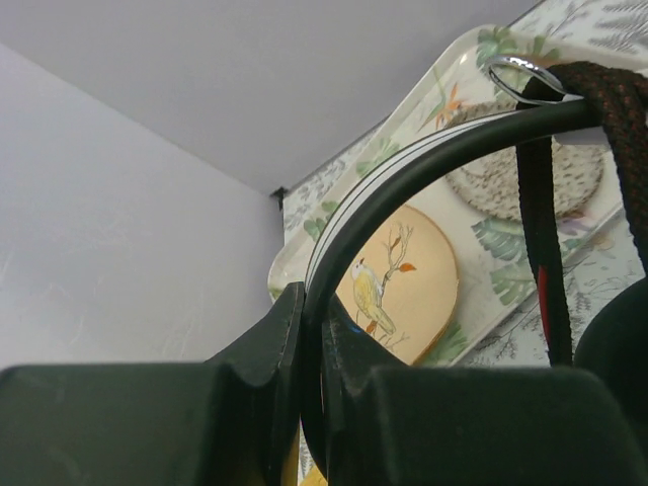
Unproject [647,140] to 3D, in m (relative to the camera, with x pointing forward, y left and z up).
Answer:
(0.092, -0.078, 0.025)

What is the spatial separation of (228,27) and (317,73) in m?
0.128

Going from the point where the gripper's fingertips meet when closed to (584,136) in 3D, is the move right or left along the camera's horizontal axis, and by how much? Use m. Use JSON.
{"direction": "right", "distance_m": 0.071}

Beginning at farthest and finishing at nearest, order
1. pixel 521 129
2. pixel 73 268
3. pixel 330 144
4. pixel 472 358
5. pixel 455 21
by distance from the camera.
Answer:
pixel 330 144, pixel 455 21, pixel 73 268, pixel 472 358, pixel 521 129

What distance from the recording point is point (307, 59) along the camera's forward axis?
20.54 inches

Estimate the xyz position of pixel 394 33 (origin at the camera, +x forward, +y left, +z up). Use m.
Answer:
(0.501, -0.100, 0.271)

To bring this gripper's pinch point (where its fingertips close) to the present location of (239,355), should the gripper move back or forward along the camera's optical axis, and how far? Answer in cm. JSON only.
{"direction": "back", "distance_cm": 6.6}

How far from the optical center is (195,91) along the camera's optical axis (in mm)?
550

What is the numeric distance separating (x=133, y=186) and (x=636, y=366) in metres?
0.533

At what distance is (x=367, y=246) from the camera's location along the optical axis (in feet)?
1.555

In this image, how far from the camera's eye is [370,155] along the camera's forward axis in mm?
553

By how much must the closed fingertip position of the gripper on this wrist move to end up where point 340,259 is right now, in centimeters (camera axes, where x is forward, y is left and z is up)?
(-4.1, -0.8, 1.4)

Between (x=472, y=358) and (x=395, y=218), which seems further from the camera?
(x=395, y=218)

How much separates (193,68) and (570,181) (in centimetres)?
46.0

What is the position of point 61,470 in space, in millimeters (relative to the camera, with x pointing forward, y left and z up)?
(29, 19, -16)

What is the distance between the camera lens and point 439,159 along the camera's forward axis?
0.104 m

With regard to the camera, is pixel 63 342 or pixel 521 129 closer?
pixel 521 129

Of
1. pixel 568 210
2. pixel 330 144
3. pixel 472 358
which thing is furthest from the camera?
pixel 330 144

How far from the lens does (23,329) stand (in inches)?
14.06

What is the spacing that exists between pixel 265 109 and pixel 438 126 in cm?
25.0

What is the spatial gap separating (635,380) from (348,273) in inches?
13.42

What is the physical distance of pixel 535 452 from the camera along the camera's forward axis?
0.029 meters

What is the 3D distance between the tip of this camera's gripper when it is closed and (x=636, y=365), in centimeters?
12.8

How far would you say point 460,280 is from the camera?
38.3cm

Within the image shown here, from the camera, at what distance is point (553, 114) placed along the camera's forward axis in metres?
0.098

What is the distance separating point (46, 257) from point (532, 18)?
1.949 feet
